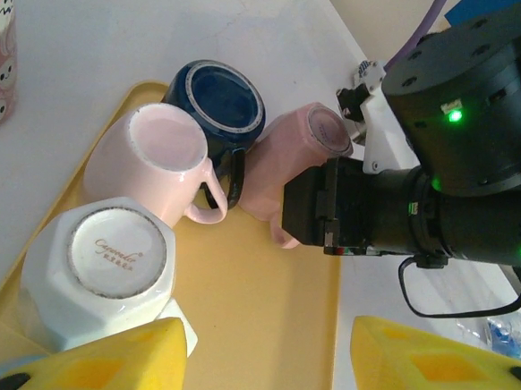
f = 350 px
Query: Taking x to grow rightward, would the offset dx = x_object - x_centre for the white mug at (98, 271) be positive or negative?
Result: negative
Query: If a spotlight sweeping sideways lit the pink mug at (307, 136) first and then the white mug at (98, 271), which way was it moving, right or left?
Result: left
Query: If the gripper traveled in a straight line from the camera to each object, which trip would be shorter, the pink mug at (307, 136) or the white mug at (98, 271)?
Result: the white mug
